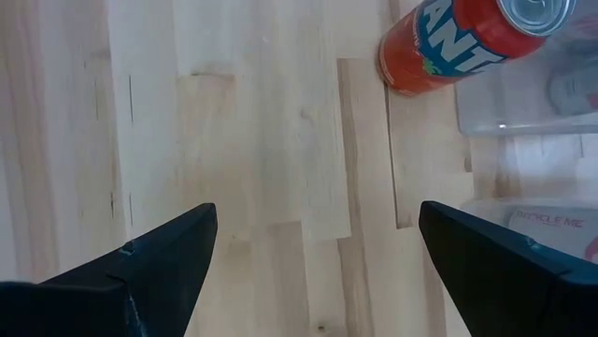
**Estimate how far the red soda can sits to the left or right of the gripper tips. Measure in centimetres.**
8.6 cm to the right

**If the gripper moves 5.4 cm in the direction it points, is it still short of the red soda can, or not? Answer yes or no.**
Yes

